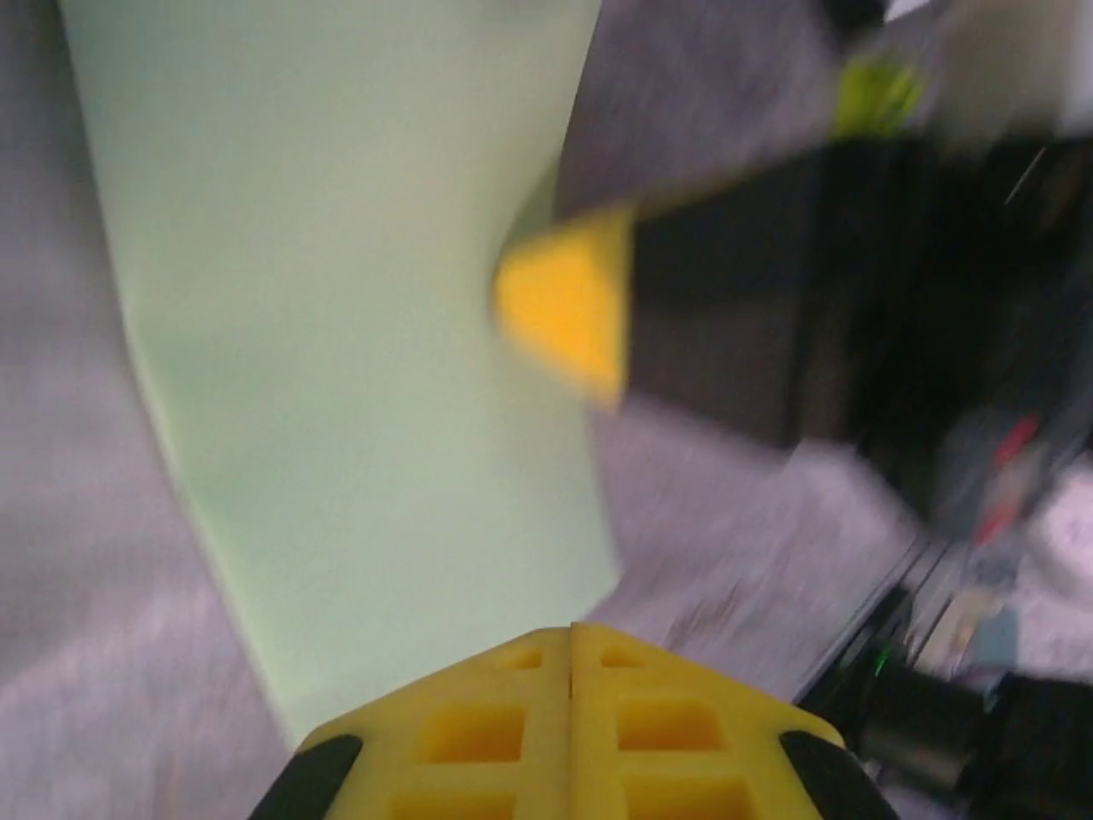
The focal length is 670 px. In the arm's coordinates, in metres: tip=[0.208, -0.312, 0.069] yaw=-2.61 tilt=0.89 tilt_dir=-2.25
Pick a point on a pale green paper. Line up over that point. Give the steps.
Pale green paper: pixel (316, 169)
Going straight down, the gripper lands at: (339, 556)
Error right in the picture ≈ -0.001 m
Error up in the picture ≈ 0.073 m
Picture right, in the arm's axes = (cos(yaw), sin(yaw)) = (cos(-2.61), sin(-2.61)) = (-0.862, -0.507)
Picture up, in the arm's axes = (-sin(yaw), cos(yaw)) = (0.507, -0.862)
Move = error right × picture right + error up × picture up = -0.001 × (-0.862, -0.507) + 0.073 × (0.507, -0.862) = (0.038, -0.062) m
New position = tip + move = (0.208, -0.312) + (0.038, -0.062) = (0.246, -0.374) m
Length of the move = √(0.038² + (-0.062)²) = 0.073 m
Lined up to begin with (within 0.02 m)? 0.073 ≥ 0.02, so no
